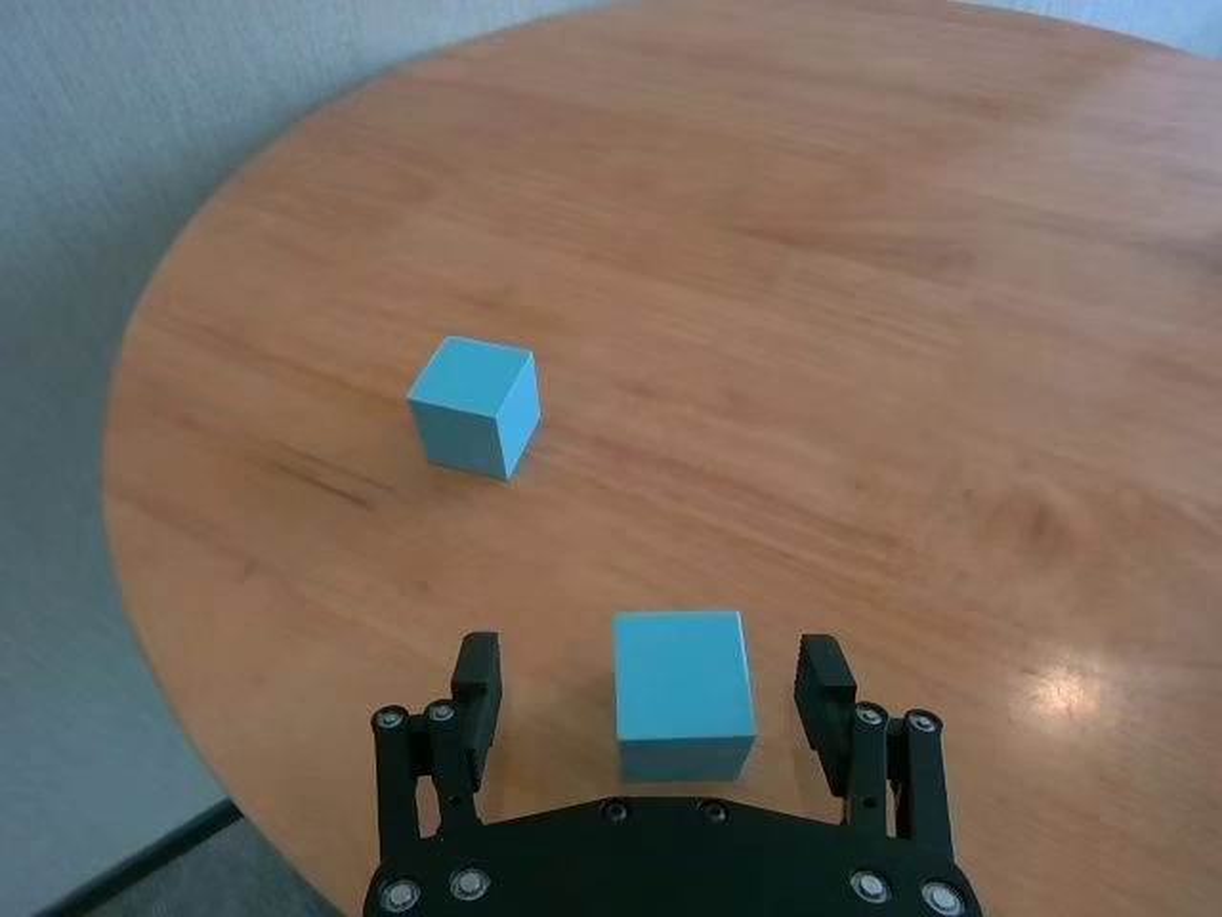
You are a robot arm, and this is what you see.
A grasp on the blue block @ [682, 694] requires a jaw opening of about 29 mm.
The camera sees the blue block @ [682, 694] at a depth of 161 mm.
